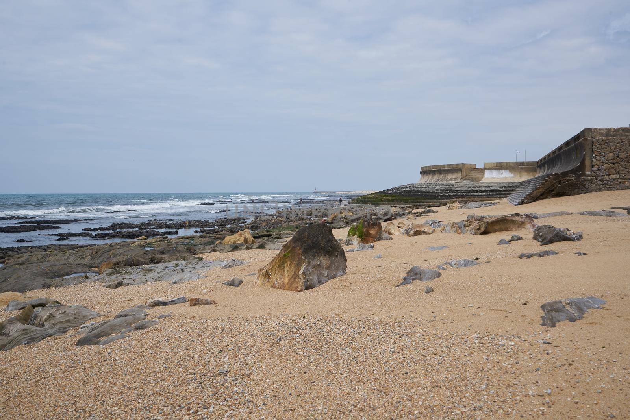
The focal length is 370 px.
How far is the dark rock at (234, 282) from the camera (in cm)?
551.6
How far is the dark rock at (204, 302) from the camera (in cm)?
451.6
